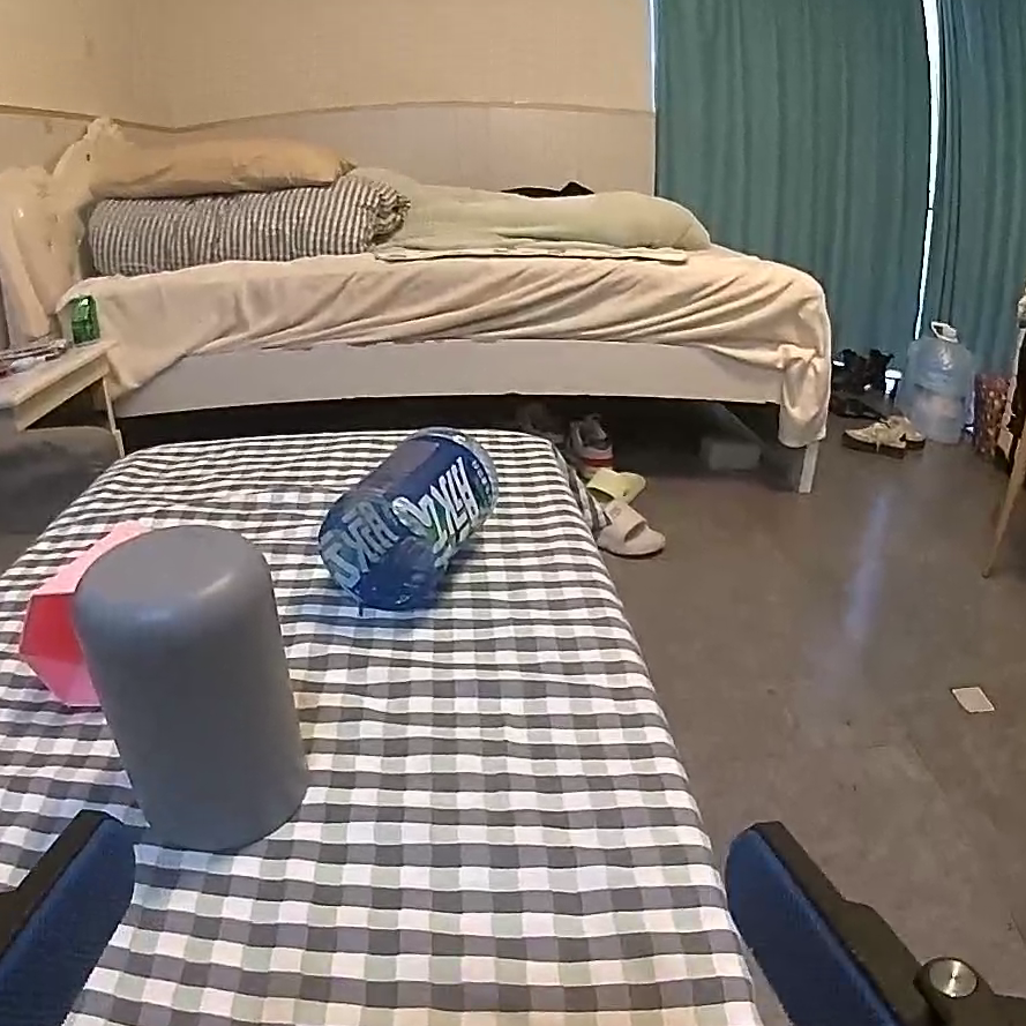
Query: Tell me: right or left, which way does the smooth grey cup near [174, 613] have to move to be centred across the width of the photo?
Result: Right.
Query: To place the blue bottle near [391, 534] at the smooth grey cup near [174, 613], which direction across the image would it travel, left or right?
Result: Left.
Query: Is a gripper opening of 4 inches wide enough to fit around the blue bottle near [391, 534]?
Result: Yep.
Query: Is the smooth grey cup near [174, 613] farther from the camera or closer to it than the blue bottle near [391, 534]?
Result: Closer.
